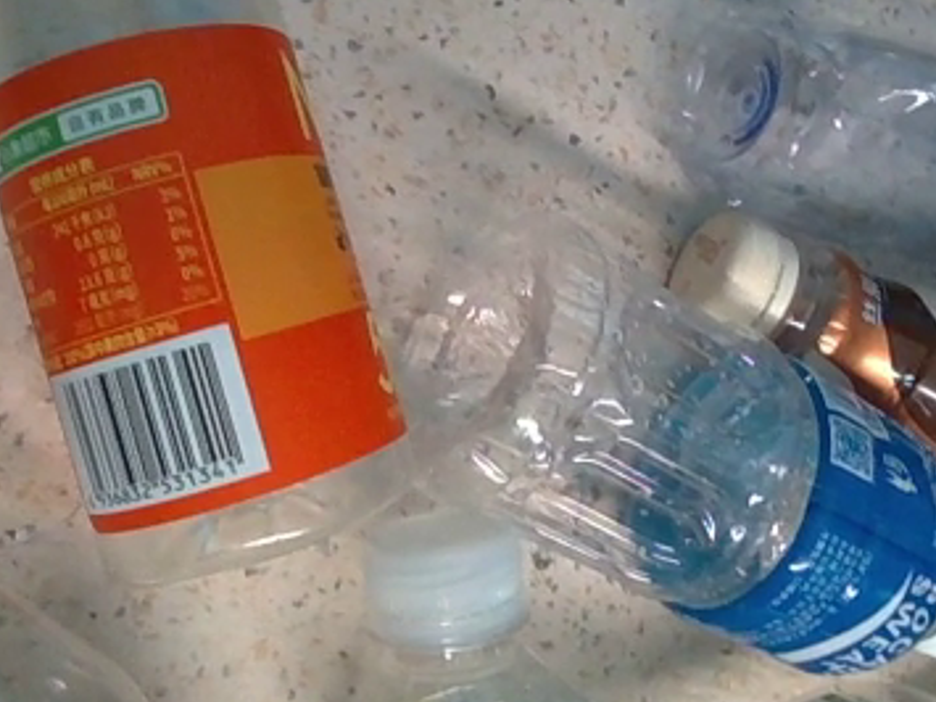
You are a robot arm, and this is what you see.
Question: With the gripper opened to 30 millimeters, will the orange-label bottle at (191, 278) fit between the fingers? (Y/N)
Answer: N

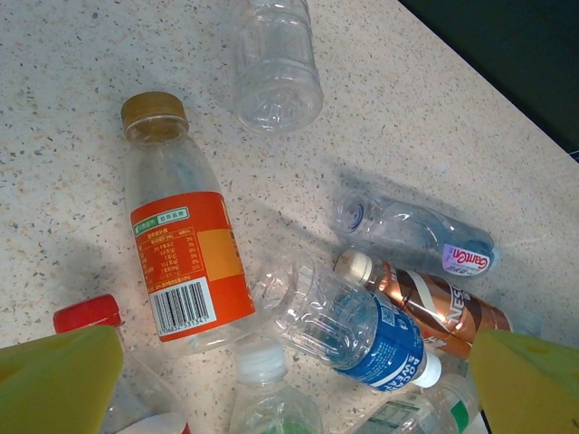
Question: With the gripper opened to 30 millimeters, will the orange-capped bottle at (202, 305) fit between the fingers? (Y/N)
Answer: N

